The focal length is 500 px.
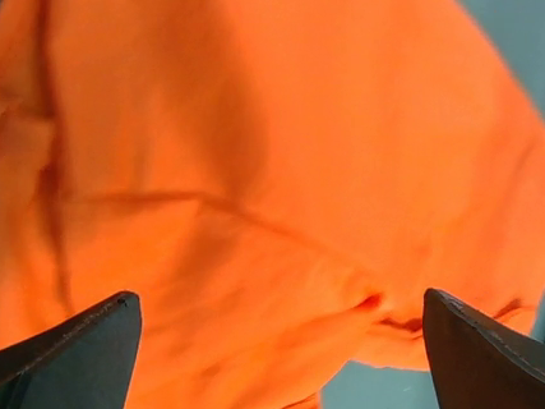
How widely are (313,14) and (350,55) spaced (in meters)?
0.031

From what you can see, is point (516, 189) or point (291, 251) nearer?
point (291, 251)

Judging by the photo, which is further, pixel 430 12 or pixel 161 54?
pixel 430 12

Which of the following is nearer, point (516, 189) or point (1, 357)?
point (1, 357)

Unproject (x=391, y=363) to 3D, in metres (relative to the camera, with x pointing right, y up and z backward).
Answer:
(0.085, -0.114, -0.350)

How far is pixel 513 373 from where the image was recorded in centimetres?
8.7

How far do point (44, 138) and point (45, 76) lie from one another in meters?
0.020

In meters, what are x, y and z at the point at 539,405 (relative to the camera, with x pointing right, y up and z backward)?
(0.043, -0.032, -0.078)

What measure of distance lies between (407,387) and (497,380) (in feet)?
1.140

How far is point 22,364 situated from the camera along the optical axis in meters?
0.088

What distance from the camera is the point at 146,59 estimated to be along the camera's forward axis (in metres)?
0.178

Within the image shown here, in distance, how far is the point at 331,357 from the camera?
28.5 cm

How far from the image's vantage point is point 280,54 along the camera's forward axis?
8.12 inches

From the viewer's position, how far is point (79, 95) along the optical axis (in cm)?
16.7

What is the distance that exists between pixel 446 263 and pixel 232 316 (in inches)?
8.53

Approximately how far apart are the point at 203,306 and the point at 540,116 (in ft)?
1.155

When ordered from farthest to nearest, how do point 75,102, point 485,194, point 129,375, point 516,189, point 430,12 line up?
point 516,189 > point 485,194 > point 430,12 > point 75,102 > point 129,375

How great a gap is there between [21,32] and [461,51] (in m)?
0.240

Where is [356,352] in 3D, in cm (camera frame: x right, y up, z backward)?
(5.3, -9.2, -30.7)

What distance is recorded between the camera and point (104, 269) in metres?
0.187

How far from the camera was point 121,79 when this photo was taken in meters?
0.175

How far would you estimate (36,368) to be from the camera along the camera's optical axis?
87mm

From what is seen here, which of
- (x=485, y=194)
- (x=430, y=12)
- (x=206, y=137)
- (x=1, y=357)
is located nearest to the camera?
(x=1, y=357)
